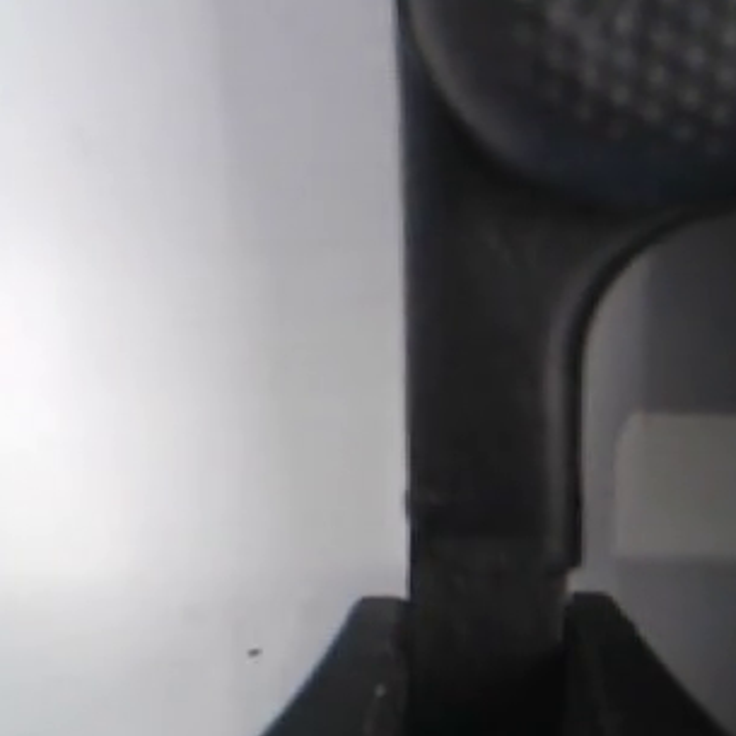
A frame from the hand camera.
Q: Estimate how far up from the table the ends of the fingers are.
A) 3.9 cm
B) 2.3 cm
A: B)
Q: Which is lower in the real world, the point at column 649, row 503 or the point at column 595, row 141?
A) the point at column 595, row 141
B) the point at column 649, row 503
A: B)
